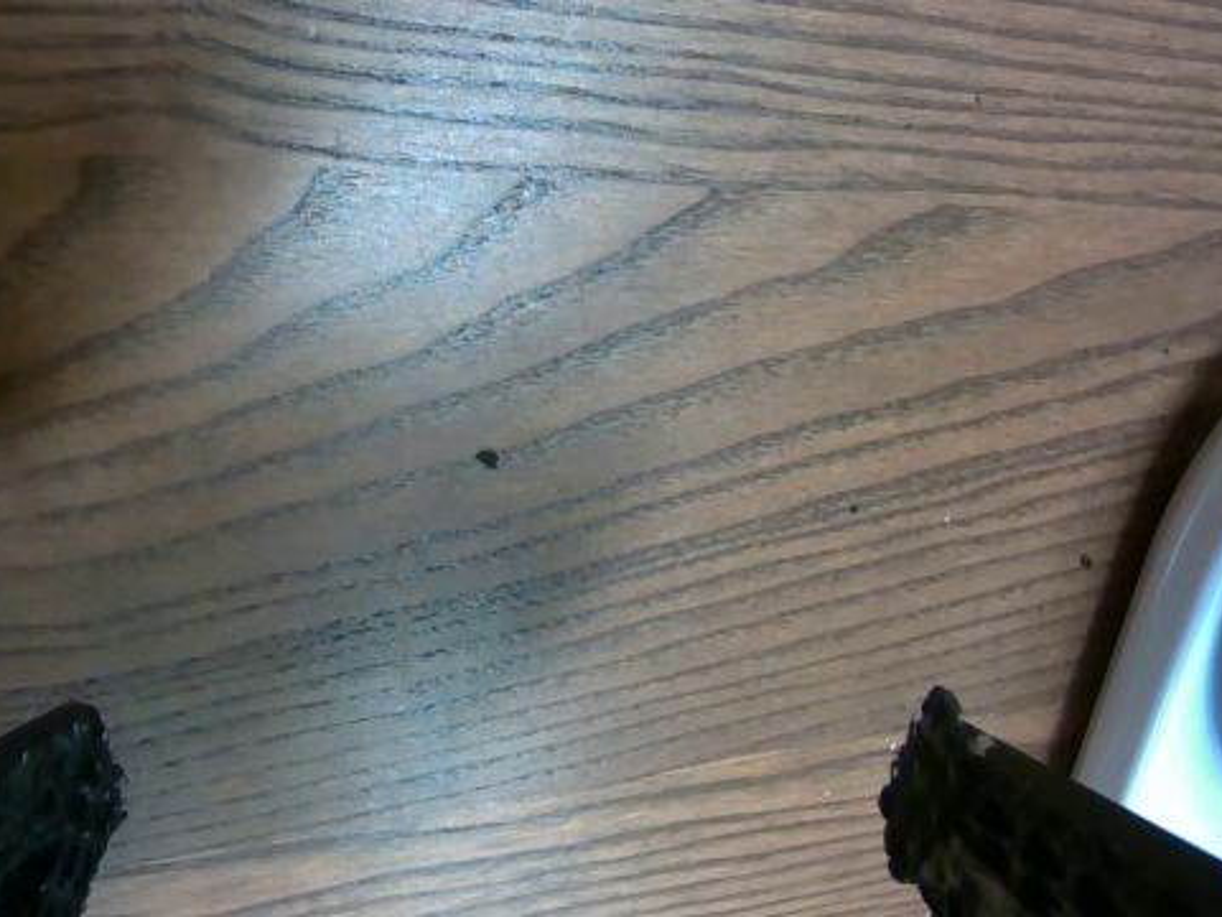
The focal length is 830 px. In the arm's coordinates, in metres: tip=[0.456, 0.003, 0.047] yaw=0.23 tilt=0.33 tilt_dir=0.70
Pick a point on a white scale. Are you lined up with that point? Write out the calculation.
White scale: at (1210, 729)
Spot straight below the gripper: (424, 561)
Gap right in the image ≈ 0.189 m
Gap up in the image ≈ -0.061 m
Image right, in the arm's axes = (cos(yaw), sin(yaw)) = (cos(0.23), sin(0.23)) = (0.974, 0.228)
Image up, in the arm's axes = (-sin(yaw), cos(yaw)) = (-0.228, 0.974)
Move = gap right × image right + gap up × image up = 0.189 × (0.974, 0.228) + (-0.061) × (-0.228, 0.974) = (0.198, -0.016) m
New position = tip + move = (0.456, 0.003) + (0.198, -0.016) = (0.654, -0.013) m
Distance to move = √(0.198² + (-0.016)²) = 0.199 m
Lined up (within 0.02 m)? 0.199 ≥ 0.02, so no
